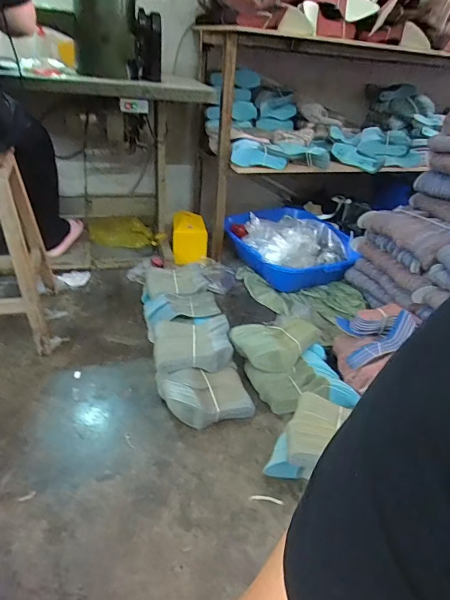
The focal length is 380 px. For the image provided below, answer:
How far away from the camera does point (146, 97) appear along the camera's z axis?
53.15 inches

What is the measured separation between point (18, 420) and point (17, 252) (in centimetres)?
47.7

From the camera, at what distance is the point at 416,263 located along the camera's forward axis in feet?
4.23

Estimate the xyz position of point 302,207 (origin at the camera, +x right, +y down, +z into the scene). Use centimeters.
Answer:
(40.5, -48.7, 201.4)

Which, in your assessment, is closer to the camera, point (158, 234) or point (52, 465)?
point (52, 465)

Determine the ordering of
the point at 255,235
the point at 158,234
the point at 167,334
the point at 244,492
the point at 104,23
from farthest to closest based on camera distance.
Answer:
the point at 158,234
the point at 255,235
the point at 104,23
the point at 167,334
the point at 244,492

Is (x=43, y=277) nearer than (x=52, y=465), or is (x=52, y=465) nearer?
(x=52, y=465)

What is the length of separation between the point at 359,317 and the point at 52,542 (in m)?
1.00

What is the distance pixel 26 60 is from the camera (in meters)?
1.36

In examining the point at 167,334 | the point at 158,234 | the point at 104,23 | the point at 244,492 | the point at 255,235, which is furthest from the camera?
the point at 158,234

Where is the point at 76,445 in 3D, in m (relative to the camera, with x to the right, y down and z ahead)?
(-0.382, 0.376, 0.989)

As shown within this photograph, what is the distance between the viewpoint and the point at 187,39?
5.580ft

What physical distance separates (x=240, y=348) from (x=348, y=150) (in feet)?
3.47

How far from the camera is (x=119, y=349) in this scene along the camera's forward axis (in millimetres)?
1309

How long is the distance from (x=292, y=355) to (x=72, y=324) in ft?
2.61

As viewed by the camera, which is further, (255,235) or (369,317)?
(255,235)

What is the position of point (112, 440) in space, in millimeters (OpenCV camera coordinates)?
(-296, 370, 1012)

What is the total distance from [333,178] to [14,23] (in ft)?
5.37

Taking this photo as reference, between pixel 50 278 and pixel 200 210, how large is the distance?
3.157 feet

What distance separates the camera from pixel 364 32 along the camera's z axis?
4.597ft

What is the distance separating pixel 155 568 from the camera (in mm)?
768

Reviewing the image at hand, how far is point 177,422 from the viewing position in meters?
1.06

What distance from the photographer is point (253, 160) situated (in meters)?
1.52
